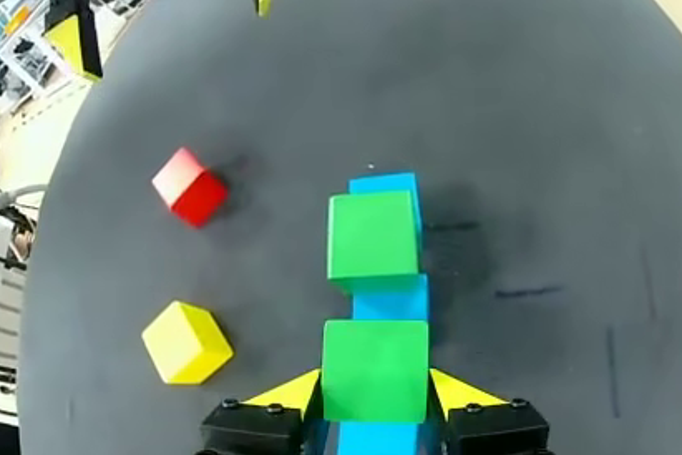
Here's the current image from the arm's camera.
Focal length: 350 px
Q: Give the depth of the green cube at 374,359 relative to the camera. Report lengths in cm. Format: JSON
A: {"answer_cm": 8.5}
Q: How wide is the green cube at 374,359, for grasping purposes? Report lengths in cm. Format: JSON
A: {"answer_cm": 2.7}
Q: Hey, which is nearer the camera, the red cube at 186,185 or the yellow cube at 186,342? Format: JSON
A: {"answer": "yellow cube"}
